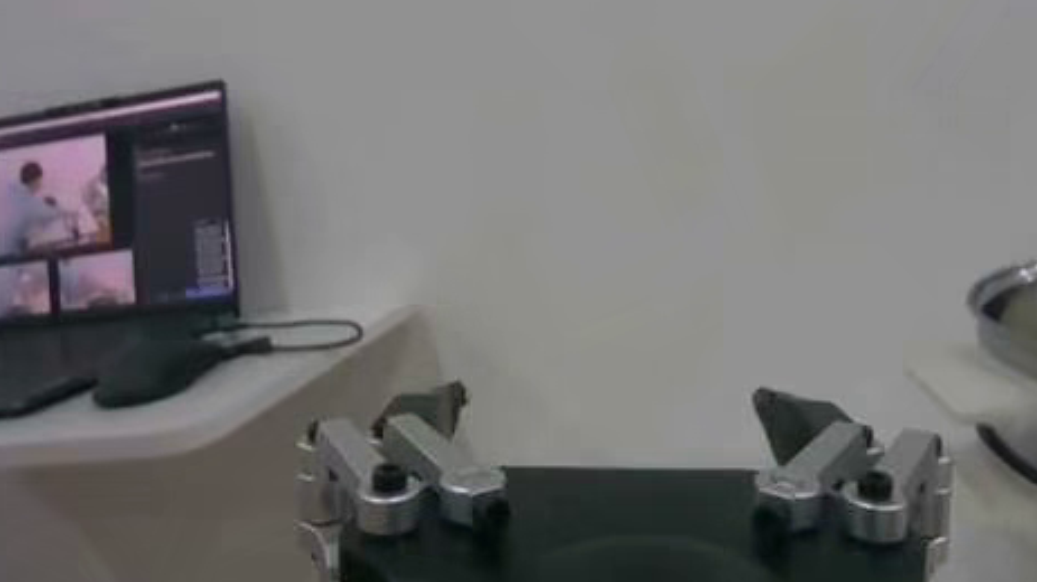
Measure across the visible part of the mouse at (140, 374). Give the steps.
Physical size ≈ 9.8 cm
Opposite edges: (95, 389), (223, 347)
Size in pixels = sqrt((223 - 95)^2 + (389 - 347)^2) = 135 px
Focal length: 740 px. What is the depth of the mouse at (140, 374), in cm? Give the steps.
Depth = focal length * physical size / size in pixels = 740 * 9.8 / 135 = 53.7 cm
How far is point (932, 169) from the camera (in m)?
0.688
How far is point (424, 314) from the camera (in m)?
0.802
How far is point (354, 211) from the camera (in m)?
0.809
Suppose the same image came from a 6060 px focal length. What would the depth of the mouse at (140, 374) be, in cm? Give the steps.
Depth = focal length * physical size / size in pixels = 6060 * 9.8 / 135 = 439.9 cm
